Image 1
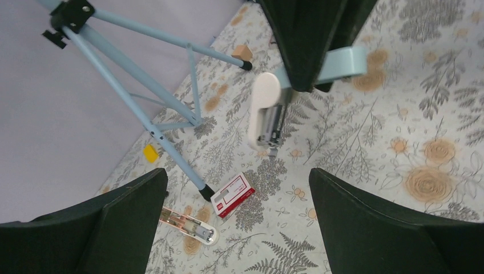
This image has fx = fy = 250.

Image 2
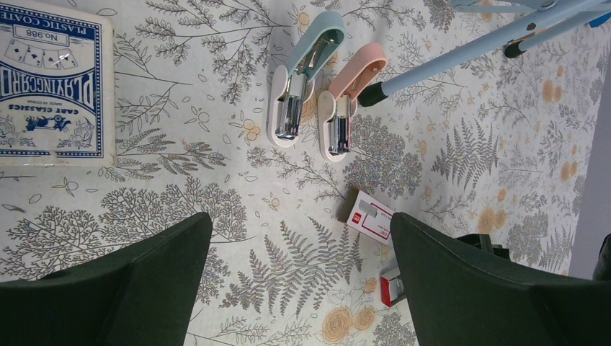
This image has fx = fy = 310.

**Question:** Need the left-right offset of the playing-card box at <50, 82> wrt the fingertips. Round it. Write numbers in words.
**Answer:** Left fourteen centimetres.

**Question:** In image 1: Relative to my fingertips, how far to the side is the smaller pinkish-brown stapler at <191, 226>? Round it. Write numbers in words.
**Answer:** Left eight centimetres.

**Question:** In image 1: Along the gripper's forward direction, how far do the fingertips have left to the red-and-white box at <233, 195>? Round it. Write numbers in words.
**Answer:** Nine centimetres.

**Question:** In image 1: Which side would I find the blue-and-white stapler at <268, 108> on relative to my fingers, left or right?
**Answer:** Right.

